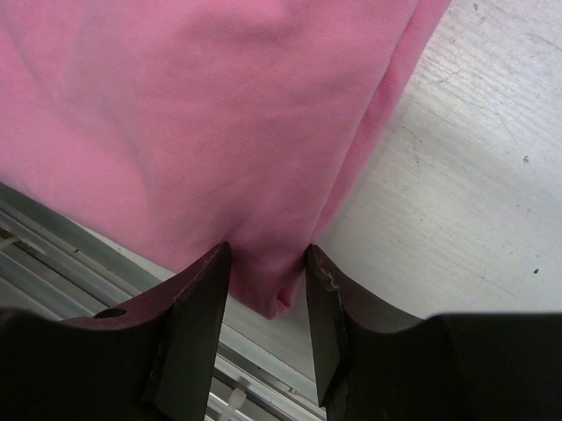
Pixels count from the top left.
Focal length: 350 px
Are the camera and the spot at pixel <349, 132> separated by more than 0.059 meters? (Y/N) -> Y
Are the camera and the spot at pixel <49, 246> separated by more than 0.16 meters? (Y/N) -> Y
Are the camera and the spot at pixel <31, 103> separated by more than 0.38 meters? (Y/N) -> N
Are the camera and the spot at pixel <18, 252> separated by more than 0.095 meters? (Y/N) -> Y
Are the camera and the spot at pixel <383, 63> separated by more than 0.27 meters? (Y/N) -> N
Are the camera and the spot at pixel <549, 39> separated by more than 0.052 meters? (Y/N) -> Y
